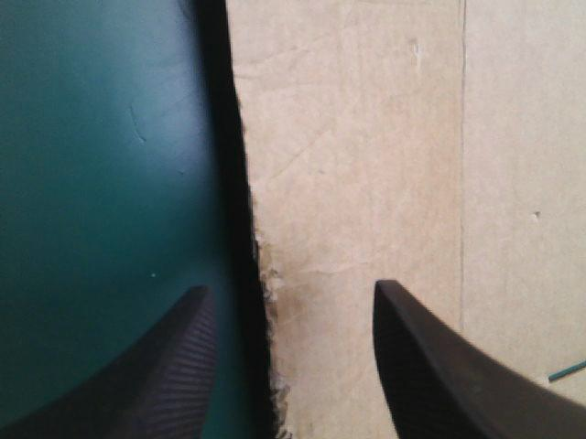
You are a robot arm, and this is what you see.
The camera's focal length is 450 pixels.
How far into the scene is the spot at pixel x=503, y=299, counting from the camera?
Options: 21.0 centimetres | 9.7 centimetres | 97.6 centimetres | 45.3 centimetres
21.0 centimetres

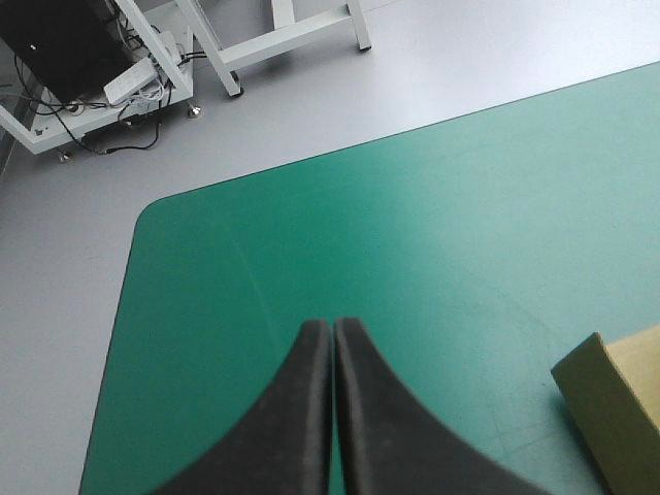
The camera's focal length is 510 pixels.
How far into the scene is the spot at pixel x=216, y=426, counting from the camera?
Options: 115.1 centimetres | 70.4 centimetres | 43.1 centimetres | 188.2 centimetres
43.1 centimetres

